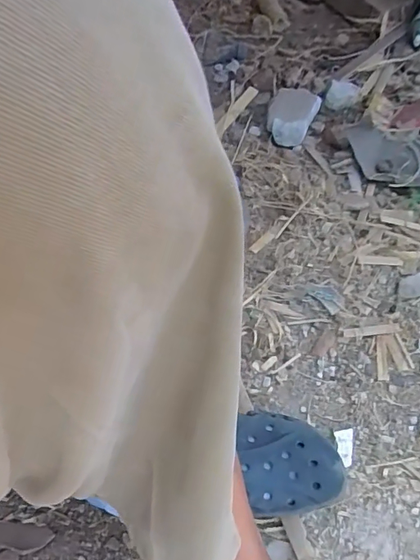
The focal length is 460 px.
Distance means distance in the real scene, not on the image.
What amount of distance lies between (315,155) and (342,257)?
0.852ft

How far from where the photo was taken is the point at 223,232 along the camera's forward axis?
0.12 meters

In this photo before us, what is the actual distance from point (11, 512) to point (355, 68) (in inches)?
40.34

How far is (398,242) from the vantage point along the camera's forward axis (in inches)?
29.01

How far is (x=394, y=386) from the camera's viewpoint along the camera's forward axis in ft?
1.97

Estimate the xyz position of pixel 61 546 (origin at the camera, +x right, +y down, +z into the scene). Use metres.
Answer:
(-0.164, 0.295, 0.468)

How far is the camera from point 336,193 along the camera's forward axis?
2.666 ft

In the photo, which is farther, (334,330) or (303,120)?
(303,120)

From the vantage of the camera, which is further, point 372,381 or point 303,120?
point 303,120

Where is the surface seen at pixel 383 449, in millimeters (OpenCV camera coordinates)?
(210, 207, 546)

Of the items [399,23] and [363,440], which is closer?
[363,440]

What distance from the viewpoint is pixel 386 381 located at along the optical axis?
60.4 centimetres

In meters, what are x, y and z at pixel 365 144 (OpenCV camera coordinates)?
(0.273, -0.232, 0.867)

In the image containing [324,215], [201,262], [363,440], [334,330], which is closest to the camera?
[201,262]

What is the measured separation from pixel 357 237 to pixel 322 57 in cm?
51.5

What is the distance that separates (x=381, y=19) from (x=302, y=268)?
684 millimetres

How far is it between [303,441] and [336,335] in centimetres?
21.1

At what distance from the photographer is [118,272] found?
0.09 metres

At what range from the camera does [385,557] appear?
46.9 centimetres

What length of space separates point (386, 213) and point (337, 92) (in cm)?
33.3

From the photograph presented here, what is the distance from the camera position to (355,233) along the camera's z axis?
742 millimetres

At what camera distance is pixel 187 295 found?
148mm

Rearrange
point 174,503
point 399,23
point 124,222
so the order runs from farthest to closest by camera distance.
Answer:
point 399,23 > point 174,503 > point 124,222
